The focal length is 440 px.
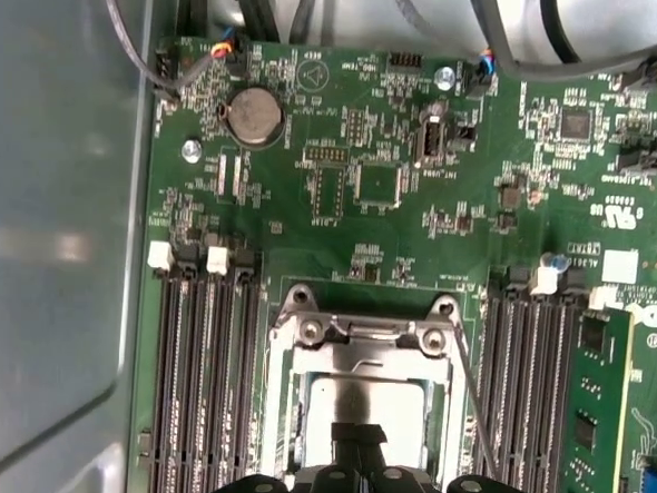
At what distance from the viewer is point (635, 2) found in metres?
0.186

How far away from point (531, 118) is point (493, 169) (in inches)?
0.97

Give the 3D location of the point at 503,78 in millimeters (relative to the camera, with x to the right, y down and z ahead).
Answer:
(68, -65, 170)

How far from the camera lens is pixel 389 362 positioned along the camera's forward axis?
0.164 m

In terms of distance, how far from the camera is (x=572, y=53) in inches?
6.78

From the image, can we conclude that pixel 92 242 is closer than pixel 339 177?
Yes

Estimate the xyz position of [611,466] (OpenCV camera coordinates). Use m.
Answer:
(0.090, 0.070, 0.138)

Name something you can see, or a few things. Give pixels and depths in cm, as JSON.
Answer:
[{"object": "cpu cover", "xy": [360, 358], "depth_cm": 16.5}, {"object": "memory stick", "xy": [597, 405], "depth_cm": 14.8}, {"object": "case wall", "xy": [46, 262], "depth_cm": 11.6}]

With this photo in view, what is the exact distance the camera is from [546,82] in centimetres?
17.1

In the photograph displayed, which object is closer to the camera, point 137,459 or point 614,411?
point 614,411

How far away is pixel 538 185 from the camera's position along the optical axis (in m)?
0.171

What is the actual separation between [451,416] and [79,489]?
13.6 centimetres

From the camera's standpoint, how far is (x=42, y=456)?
11.9 centimetres

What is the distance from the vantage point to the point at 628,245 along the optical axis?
6.71 inches

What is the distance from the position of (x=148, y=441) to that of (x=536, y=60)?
0.220 m

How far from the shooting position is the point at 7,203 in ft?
0.330

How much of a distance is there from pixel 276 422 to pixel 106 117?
125mm
